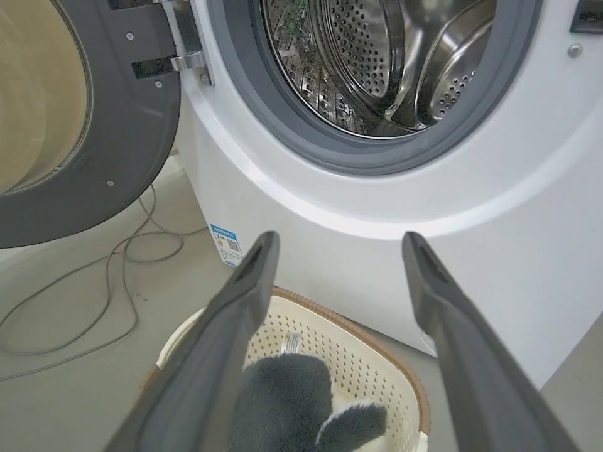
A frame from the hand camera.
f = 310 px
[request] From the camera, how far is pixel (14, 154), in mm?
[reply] The depth is 325 millimeters.
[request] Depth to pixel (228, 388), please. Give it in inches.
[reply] Pixel (228, 388) sits about 2.8 inches away.
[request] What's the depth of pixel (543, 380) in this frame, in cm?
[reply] The depth is 36.6 centimeters.
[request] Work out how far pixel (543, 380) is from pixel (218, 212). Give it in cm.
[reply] 55.7 centimeters or so.
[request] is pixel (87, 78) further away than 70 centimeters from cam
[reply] No
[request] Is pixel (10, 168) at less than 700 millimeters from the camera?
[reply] Yes
